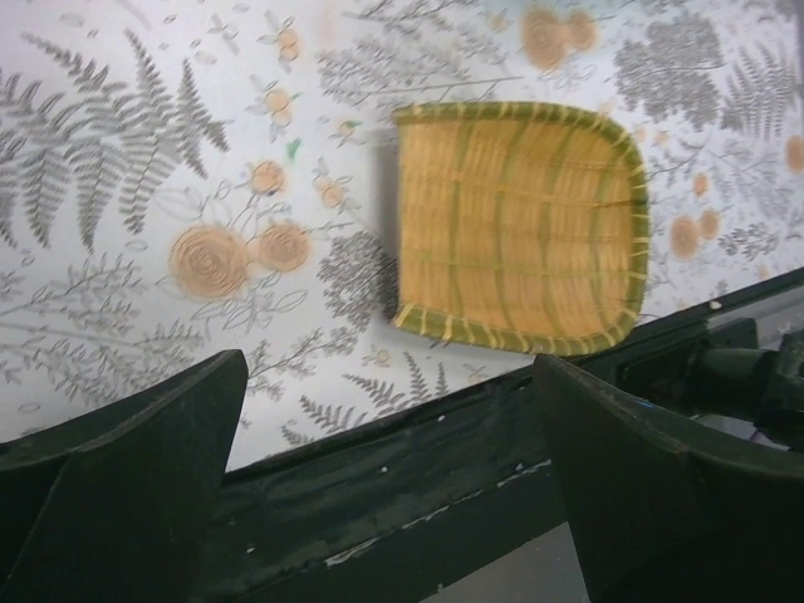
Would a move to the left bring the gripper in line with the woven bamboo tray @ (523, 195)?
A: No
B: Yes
A
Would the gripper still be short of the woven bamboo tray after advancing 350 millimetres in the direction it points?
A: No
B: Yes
A
